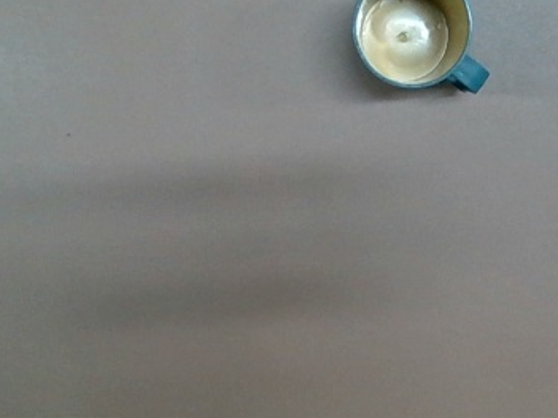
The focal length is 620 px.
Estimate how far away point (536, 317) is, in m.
0.566
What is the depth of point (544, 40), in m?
0.505
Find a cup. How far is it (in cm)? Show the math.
Location: (410, 15)
Edge pixels: (353, 21), (471, 29)
Span in pixels = √((471 - 353)² + (29 - 21)²) = 118 px
Real span ≈ 9.2 cm
Depth = focal length · real span / span in pixels = 620 · 9.2 / 118 = 48.3 cm
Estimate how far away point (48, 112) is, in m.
0.534
